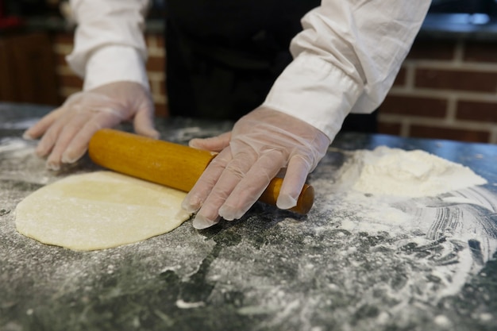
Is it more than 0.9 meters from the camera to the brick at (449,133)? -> Yes.
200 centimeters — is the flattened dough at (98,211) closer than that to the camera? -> Yes.
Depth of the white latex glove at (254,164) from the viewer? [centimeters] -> 86 centimeters.
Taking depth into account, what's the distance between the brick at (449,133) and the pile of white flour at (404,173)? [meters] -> 0.66 meters.
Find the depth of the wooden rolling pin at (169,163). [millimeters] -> 916 millimeters.
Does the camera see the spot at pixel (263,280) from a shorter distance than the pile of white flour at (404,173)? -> Yes.
